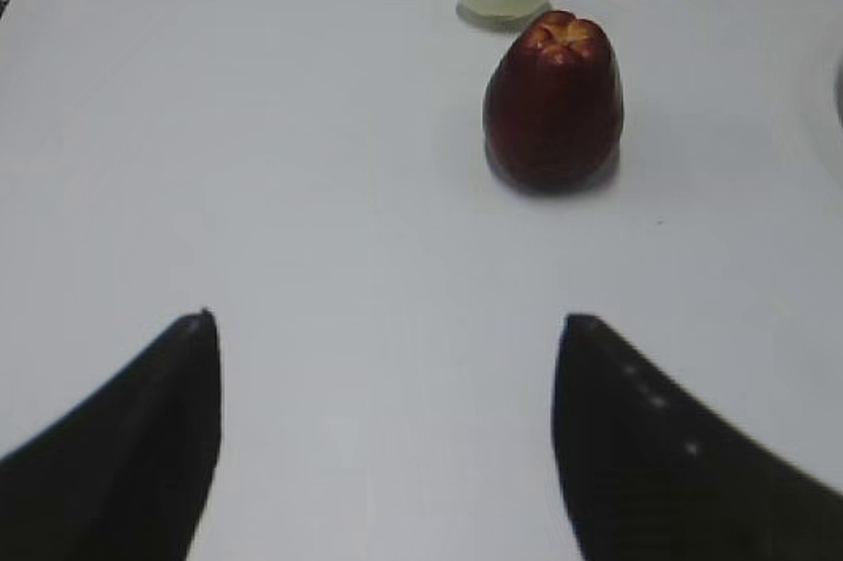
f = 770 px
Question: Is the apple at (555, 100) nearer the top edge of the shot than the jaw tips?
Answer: Yes.

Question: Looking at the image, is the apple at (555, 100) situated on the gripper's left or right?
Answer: Right, as far as I can tell.

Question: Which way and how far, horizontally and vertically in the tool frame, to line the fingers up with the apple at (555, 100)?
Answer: It's 8.6 centimetres right and 2.8 centimetres down in the gripper's frame.

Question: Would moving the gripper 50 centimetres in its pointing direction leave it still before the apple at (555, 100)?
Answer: No.

